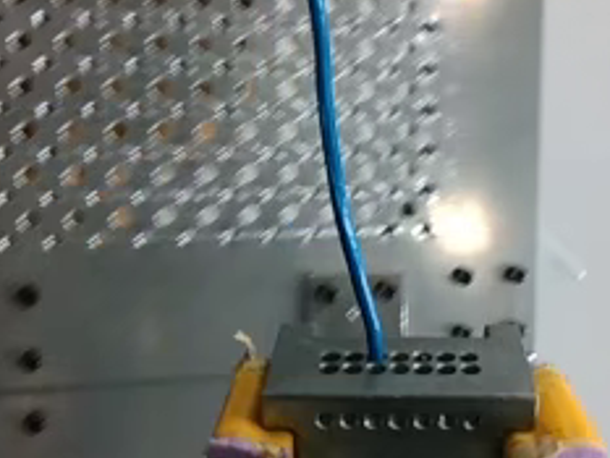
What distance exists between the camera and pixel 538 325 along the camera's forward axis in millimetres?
433

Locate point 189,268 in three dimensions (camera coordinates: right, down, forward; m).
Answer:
(-0.056, 0.019, 0.391)

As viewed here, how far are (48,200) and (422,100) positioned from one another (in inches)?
7.33

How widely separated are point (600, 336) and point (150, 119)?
0.273 meters

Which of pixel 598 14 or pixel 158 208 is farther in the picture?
pixel 598 14

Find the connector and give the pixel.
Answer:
(396, 393)

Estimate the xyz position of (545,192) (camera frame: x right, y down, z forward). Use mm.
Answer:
(132, -21, 425)

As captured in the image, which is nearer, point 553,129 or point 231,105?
point 231,105

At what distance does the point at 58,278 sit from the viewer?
1.264 ft

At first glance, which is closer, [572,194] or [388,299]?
[388,299]

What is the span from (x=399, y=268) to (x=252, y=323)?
7.9 centimetres

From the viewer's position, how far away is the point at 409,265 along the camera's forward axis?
0.402m

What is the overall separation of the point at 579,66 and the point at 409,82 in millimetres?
101

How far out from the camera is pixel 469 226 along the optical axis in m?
0.404

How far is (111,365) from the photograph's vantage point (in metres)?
0.390

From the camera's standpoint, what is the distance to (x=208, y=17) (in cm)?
38.5

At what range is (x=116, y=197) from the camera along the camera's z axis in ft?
1.266

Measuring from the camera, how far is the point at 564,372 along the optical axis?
43.9 cm
